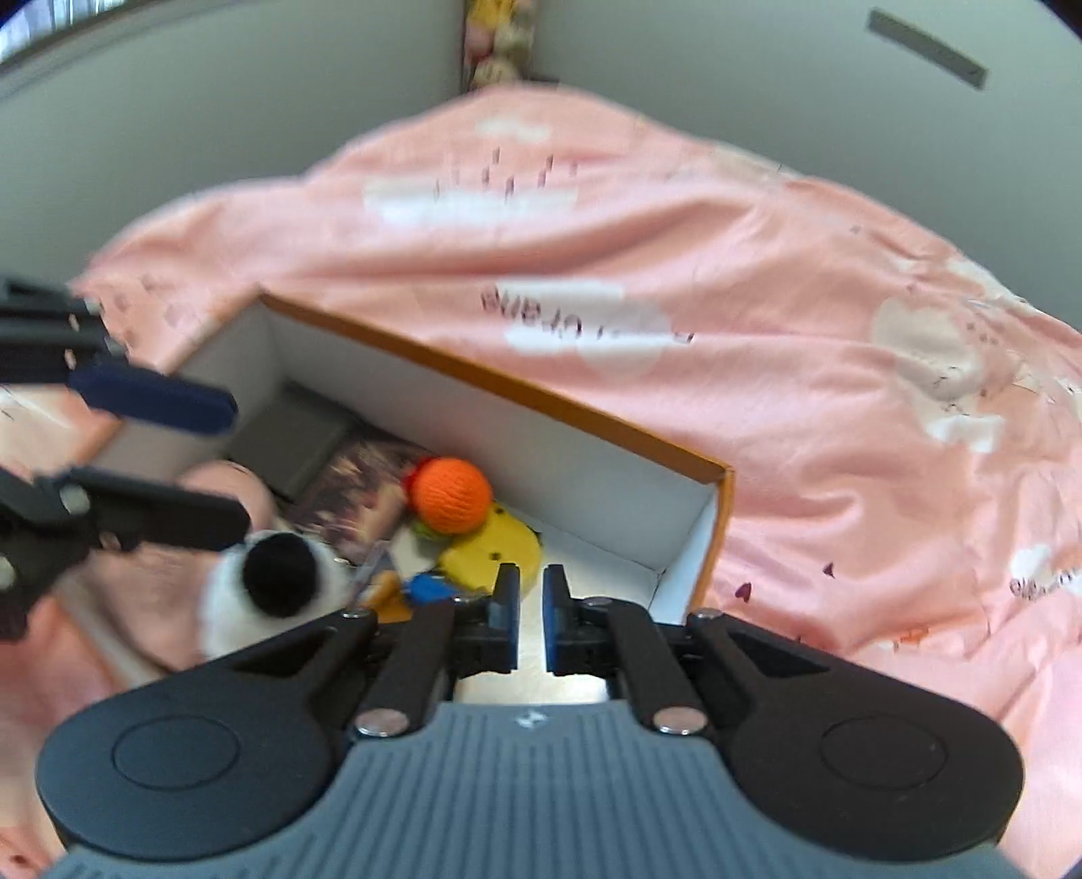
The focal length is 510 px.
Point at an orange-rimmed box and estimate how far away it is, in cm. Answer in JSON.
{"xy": [514, 397], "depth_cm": 23.6}
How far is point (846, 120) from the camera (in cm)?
114.1
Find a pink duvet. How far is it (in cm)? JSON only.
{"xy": [777, 284], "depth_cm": 36.2}
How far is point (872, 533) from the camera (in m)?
0.30
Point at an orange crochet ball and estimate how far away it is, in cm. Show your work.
Pixel: (452, 494)
Edges: (411, 481), (487, 510)
Apparent size = √((487 - 411)² + (510 - 481)²) = 81 px
Physical size ≈ 4.5 cm
Depth = focal length × physical size / apparent size = 510 × 4.5 / 81 = 28.3 cm
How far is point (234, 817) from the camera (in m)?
0.04
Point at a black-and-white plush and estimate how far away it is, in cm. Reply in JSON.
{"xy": [281, 585], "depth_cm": 18.6}
